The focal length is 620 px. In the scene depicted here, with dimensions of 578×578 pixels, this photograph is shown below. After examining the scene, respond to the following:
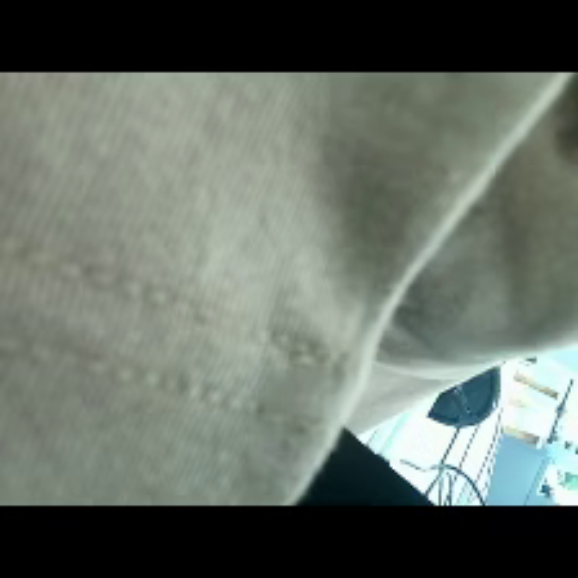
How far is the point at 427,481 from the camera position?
1.956ft

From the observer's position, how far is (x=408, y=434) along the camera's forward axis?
1.596ft

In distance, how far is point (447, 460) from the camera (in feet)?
2.051

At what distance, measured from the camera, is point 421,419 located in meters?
0.503
